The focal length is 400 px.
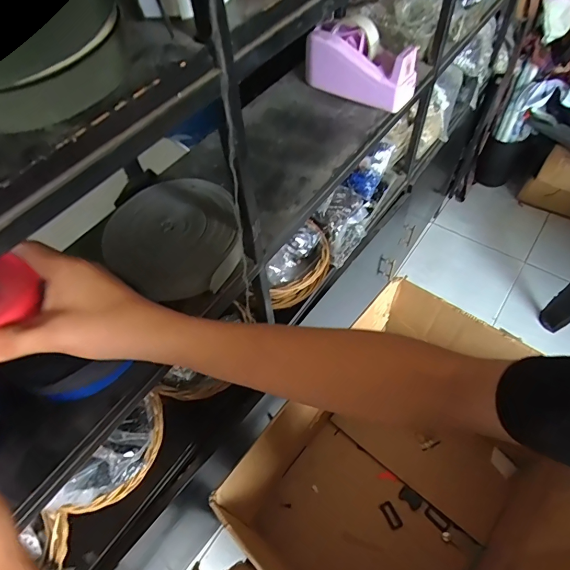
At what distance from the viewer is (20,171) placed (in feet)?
0.79

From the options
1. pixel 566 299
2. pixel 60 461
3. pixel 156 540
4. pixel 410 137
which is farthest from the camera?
pixel 566 299

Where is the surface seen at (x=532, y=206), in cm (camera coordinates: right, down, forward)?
(113.2, -35.7, 181.4)

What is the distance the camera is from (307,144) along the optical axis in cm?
65.7

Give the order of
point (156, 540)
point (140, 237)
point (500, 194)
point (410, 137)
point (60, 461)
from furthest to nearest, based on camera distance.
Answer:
point (500, 194) → point (156, 540) → point (410, 137) → point (140, 237) → point (60, 461)

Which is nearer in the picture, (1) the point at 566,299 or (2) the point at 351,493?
(2) the point at 351,493

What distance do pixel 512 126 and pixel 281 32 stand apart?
5.443 feet

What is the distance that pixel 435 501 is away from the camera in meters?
0.75

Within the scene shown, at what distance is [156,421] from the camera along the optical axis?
57.6 centimetres

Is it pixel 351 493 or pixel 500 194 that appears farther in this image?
pixel 500 194

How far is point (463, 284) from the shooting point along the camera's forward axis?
1.69 m

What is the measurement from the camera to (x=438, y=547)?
0.72 meters

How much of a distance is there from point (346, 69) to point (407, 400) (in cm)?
60.6

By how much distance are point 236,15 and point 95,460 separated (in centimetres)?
53.3

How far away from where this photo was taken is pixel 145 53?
1.000 feet

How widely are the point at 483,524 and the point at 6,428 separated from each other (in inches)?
30.46

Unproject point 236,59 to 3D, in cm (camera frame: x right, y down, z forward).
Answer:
(-4.1, -18.9, 33.3)

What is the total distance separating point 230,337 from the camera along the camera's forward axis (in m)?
0.29

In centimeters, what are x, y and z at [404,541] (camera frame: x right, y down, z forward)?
(21.9, 47.1, 72.8)

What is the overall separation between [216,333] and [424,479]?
2.184ft

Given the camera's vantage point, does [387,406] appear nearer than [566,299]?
Yes

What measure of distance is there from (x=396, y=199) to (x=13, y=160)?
91.2cm

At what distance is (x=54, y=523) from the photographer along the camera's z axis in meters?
0.53
